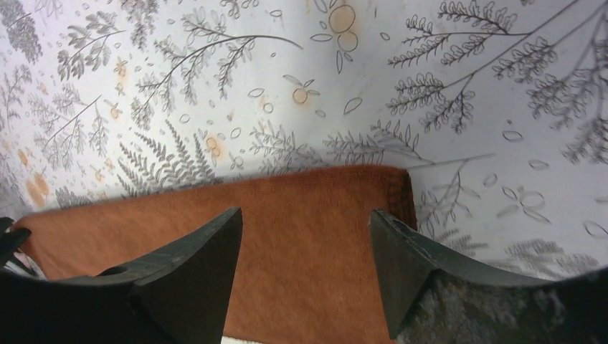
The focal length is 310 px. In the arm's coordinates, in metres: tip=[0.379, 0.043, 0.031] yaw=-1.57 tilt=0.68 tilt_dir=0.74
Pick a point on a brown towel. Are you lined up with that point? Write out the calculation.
Brown towel: pixel (305, 301)
Going straight down, the gripper lands at: (330, 189)
Gap right in the picture ≈ -0.018 m
Gap up in the picture ≈ -0.093 m
Picture right, in the arm's axes = (cos(yaw), sin(yaw)) = (cos(-1.57), sin(-1.57)) = (0.001, -1.000)
Picture up, in the arm's axes = (-sin(yaw), cos(yaw)) = (1.000, 0.001)
Move = gap right × picture right + gap up × picture up = -0.018 × (0.001, -1.000) + (-0.093) × (1.000, 0.001) = (-0.093, 0.018) m
New position = tip + move = (0.379, 0.043) + (-0.093, 0.018) = (0.286, 0.061) m
Distance to move = √((-0.093)² + 0.018²) = 0.095 m
Lined up (within 0.02 m)? 0.095 ≥ 0.02, so no
